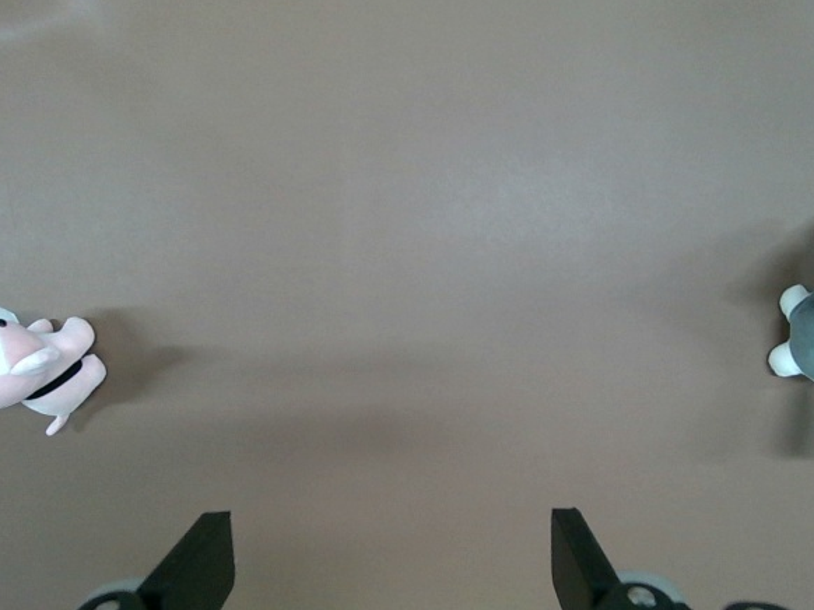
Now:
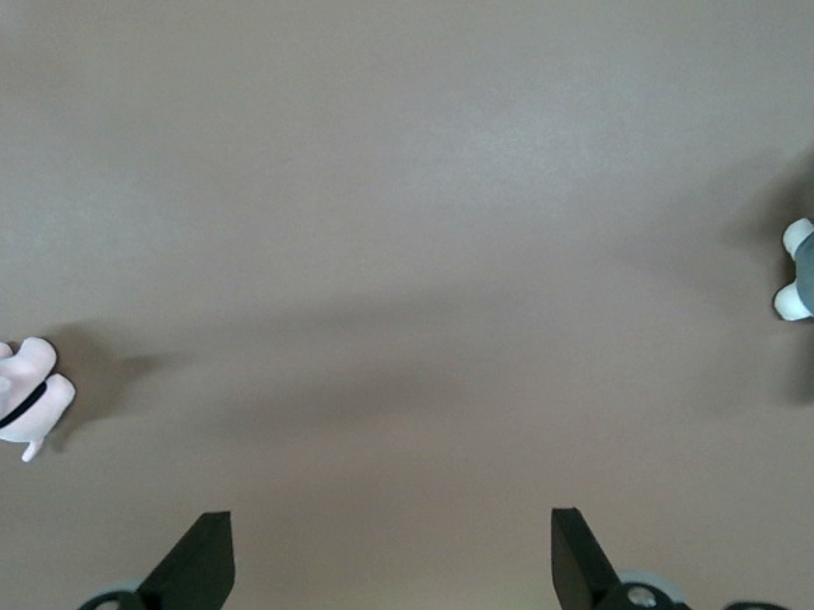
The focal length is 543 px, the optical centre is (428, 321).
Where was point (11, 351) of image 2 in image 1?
[53, 328]
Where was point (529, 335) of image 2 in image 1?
[541, 365]
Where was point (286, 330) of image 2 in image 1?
[315, 337]
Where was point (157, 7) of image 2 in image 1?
[240, 36]
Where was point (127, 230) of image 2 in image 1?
[181, 228]
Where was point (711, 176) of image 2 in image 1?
[718, 238]
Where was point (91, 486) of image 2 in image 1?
[105, 467]
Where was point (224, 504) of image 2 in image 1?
[227, 503]
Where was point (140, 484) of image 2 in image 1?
[153, 471]
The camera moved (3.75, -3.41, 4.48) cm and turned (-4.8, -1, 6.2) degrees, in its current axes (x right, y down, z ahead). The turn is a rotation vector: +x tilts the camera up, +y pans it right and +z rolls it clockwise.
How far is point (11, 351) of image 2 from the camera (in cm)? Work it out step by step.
In image 1: (53, 328)
Lens distortion: small
With the camera's turn undone = (53, 328) rotated by (4.8, 1, -6.2) degrees = (68, 322)
Shift in x = 68 − 11 = 57 px
Pixels from centre = 68 − 428 = -360 px
Depth = (focal length × move right − pixels from centre × move ahead) ÷ shift = (543 × 3.75 − (-360) × 4.48) ÷ 57 = (2036.25 − (-1612.8)) ÷ 57 = 3649.05 ÷ 57 = 64.0 cm
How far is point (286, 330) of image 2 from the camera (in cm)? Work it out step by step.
In image 1: (315, 337)
Lens distortion: small
With the camera's turn undone = (315, 337) rotated by (4.8, 1, -6.2) degrees = (325, 303)
Shift in x = 325 − 286 = 39 px
Pixels from centre = 325 − 428 = -103 px
Depth = (focal length × move right − pixels from centre × move ahead) ÷ shift = (543 × 3.75 − (-103) × 4.48) ÷ 39 = (2036.25 − (-461.44)) ÷ 39 = 2497.69 ÷ 39 = 64.0 cm
